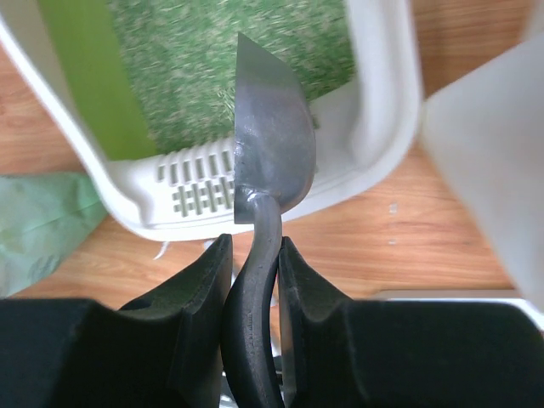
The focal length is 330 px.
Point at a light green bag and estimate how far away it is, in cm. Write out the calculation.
Pixel: (49, 212)
Opposite edges: (53, 173), (53, 271)
Size in the image = 271 - 173 = 98 px
True size ≈ 10.2 cm
Depth = focal length * true size / size in the image = 330 * 10.2 / 98 = 34.3 cm
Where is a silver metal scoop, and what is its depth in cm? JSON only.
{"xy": [274, 139], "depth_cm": 14.3}
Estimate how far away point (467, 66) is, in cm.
27.5
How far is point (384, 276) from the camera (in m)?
0.328
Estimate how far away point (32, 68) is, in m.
0.236
